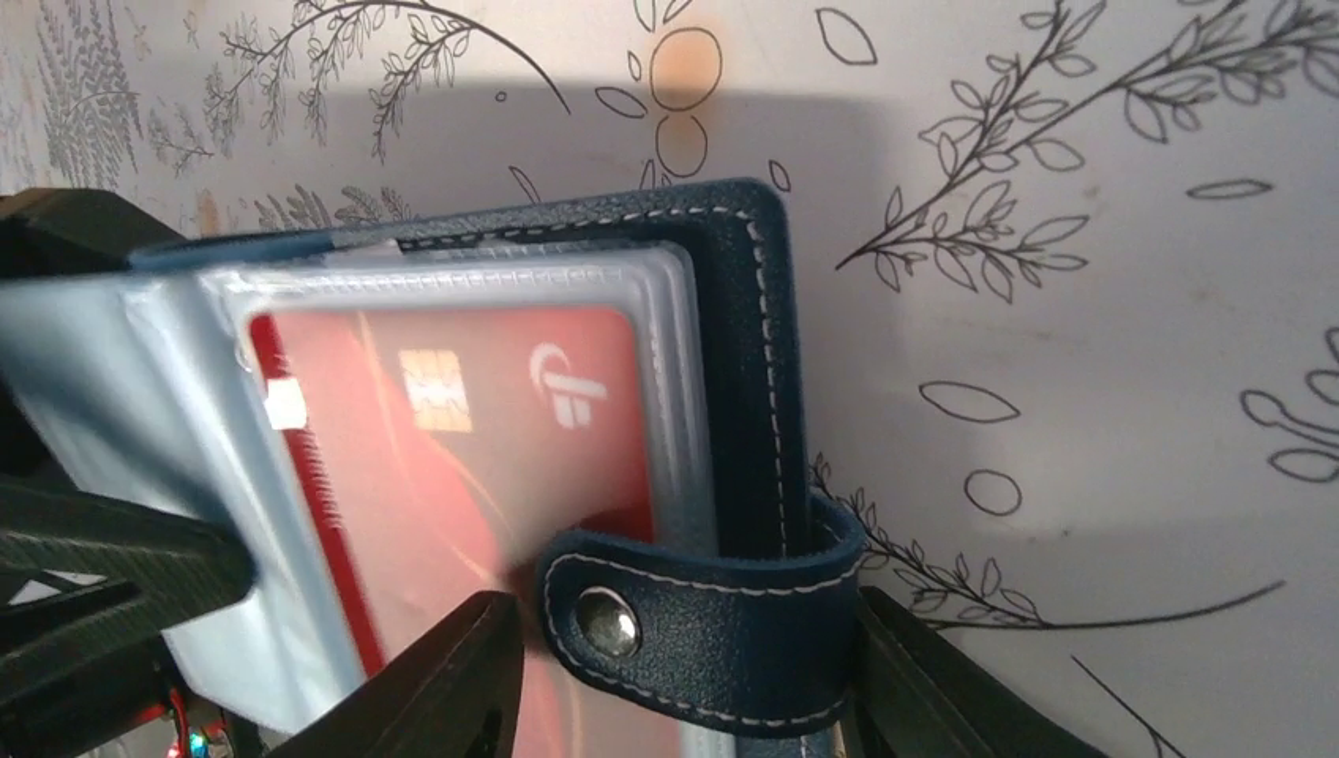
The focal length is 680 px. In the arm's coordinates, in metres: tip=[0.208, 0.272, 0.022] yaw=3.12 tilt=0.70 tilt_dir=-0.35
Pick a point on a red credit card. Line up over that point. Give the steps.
Red credit card: at (460, 458)
Going straight down, the gripper lands at: (686, 626)
Gap right in the image ≈ -0.023 m
Gap up in the image ≈ 0.026 m
Image right, in the arm's axes = (cos(yaw), sin(yaw)) = (cos(3.12), sin(3.12)) = (-1.000, 0.022)
Image up, in the arm's axes = (-sin(yaw), cos(yaw)) = (-0.022, -1.000)
Move = gap right × image right + gap up × image up = -0.023 × (-1.000, 0.022) + 0.026 × (-0.022, -1.000) = (0.022, -0.027) m
Goal = tip + move = (0.208, 0.272) + (0.022, -0.027) = (0.230, 0.245) m
Length of the move = √(0.022² + (-0.027)²) = 0.035 m
Lined up before moving (within 0.02 m)? 0.035 ≥ 0.02, so no
